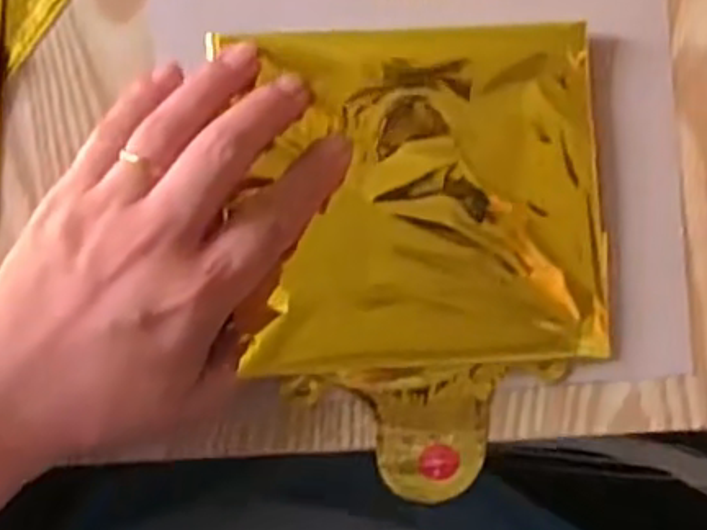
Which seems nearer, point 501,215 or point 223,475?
point 501,215

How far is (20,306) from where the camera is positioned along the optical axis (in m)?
0.310

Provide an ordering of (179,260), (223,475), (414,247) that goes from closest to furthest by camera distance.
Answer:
(179,260) → (414,247) → (223,475)

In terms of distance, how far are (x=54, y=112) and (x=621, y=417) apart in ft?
0.789

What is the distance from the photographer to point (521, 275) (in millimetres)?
348

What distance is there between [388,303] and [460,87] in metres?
0.084

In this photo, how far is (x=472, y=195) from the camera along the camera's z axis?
13.84 inches

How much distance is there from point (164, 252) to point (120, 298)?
0.79 inches

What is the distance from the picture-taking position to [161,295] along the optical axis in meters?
0.309

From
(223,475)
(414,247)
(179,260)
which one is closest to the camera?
(179,260)

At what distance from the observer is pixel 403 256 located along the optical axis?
34.6 cm

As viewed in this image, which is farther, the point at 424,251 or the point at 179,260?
the point at 424,251

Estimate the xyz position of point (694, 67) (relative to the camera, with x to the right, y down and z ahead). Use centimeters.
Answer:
(13.0, -7.5, 35.9)

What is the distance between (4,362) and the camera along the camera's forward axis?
0.998 feet

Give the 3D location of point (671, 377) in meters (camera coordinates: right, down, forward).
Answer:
(0.121, 0.043, 0.362)

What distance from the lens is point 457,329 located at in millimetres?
350

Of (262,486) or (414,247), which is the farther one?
(262,486)

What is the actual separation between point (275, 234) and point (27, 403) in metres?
0.096

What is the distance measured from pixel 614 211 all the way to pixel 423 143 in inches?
3.02

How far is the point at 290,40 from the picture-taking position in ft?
1.132

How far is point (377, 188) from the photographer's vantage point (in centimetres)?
35.0

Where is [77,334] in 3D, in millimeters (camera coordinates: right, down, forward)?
(-87, 22, 307)

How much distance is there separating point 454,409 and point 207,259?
0.111 m
